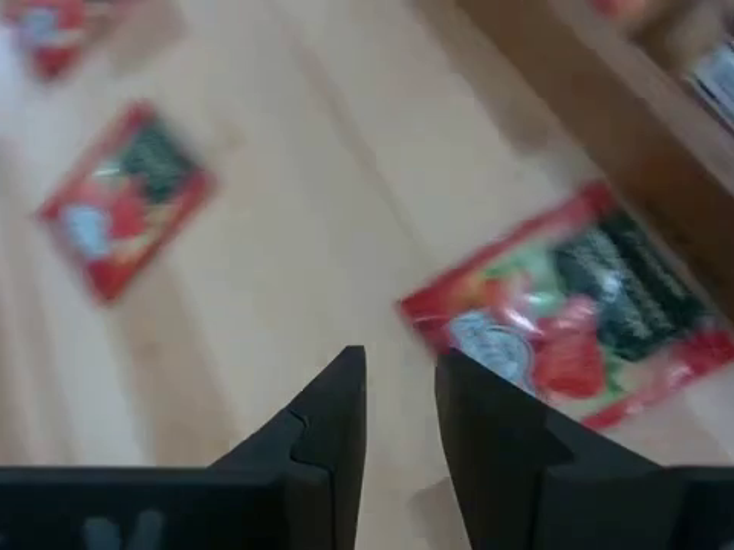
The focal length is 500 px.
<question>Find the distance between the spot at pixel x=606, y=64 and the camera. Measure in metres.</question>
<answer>0.128 m.</answer>
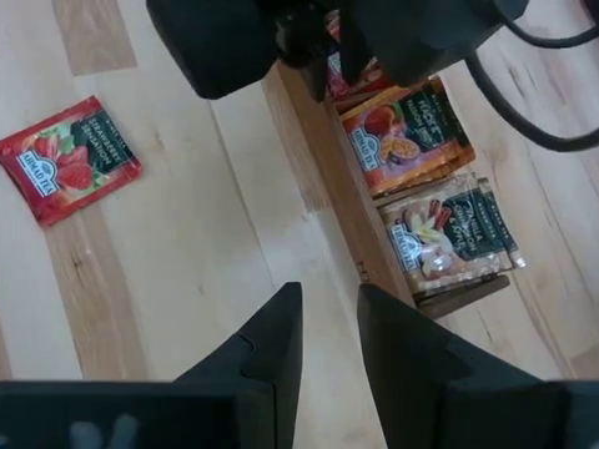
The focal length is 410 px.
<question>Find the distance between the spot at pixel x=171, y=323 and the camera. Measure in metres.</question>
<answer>0.267 m.</answer>
